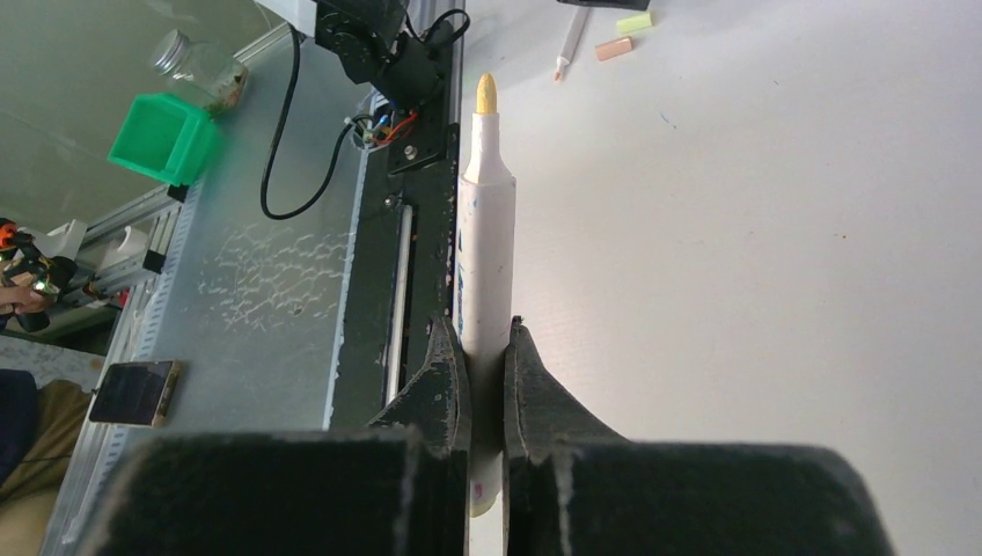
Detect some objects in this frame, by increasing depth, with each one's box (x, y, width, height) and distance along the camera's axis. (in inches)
black smartphone: [89, 361, 93, 65]; 23.5 in
glass jar: [152, 30, 96, 86]; 30.6 in
green plastic bin: [108, 94, 111, 91]; 32.4 in

